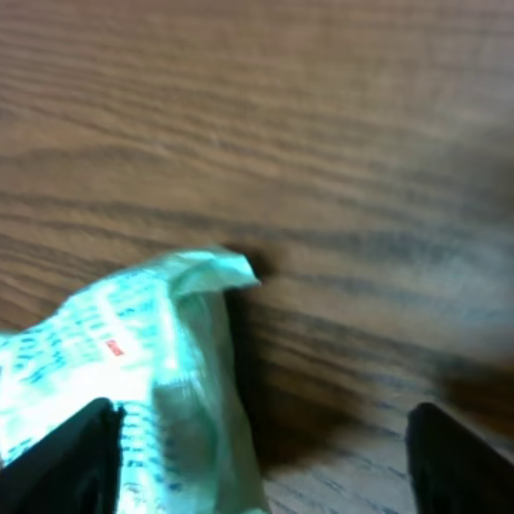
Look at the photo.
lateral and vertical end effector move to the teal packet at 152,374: left by 2.6 cm and up by 0.7 cm
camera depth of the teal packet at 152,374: 9.9 cm
